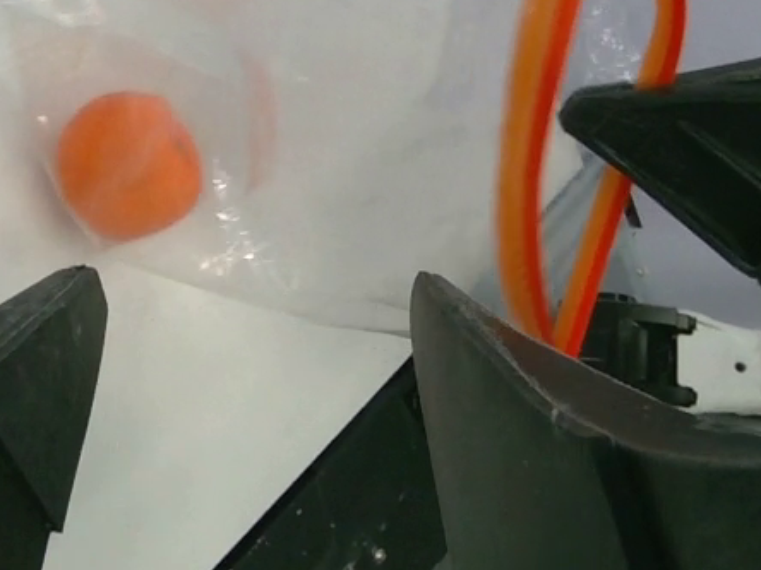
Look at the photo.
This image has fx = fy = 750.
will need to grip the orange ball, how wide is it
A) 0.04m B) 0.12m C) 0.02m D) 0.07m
D
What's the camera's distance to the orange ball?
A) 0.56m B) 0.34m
B
